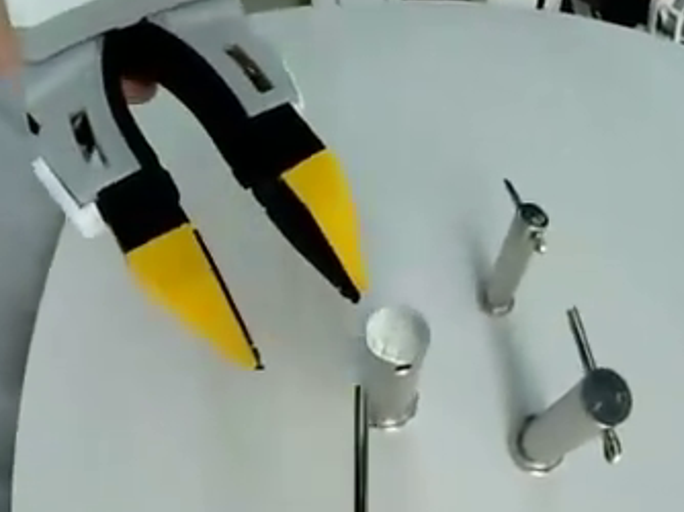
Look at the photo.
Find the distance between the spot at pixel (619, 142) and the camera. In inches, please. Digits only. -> 11.4
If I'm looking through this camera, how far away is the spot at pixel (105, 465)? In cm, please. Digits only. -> 16.0
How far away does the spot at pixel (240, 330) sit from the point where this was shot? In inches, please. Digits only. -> 4.6
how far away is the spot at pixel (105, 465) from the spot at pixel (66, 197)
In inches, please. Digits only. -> 5.0
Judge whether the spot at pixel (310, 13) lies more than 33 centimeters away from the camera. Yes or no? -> Yes
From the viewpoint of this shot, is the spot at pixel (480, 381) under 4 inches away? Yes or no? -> No
